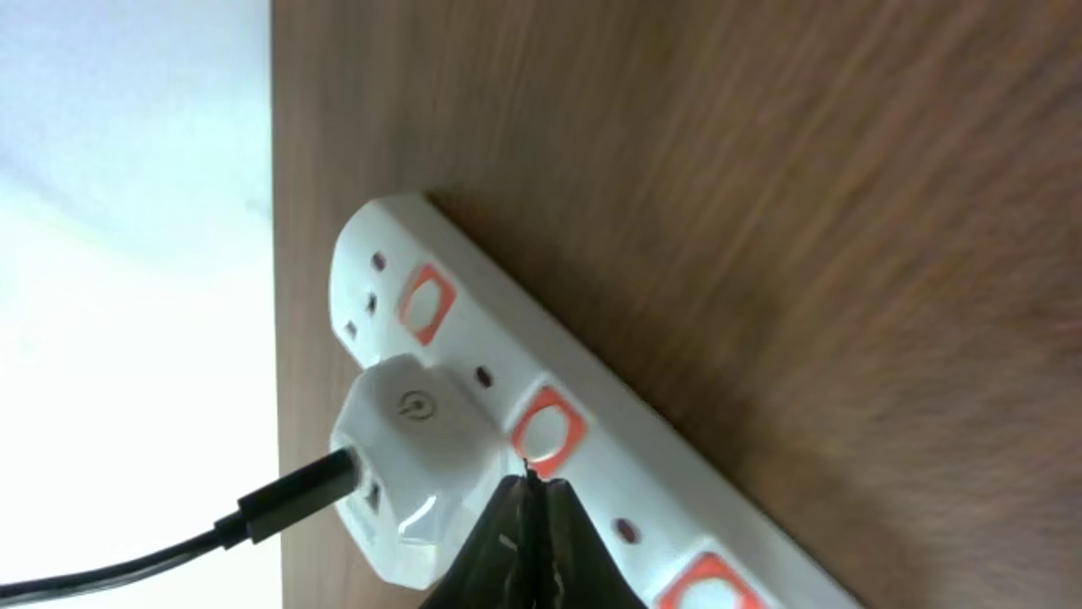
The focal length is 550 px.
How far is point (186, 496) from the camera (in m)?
0.399
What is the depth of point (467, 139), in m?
0.169
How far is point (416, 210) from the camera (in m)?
0.181
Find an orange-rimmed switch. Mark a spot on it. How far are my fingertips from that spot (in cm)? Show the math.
Where the fingertips would meet: at (535, 505), depth ≈ 9.5 cm
Orange-rimmed switch: at (550, 428), depth ≈ 14.3 cm
Ahead = object depth - fingertip depth = 14.3 - 9.5 = 4.8 cm
Right of the fingertips ≈ 0.4 cm
Down from the fingertips ≈ -0.2 cm
Distance = sqrt(ahead^2 + right^2 + down^2) = sqrt(4.8^2 + 0.4^2 + (-0.2)^2) = 4.8 cm
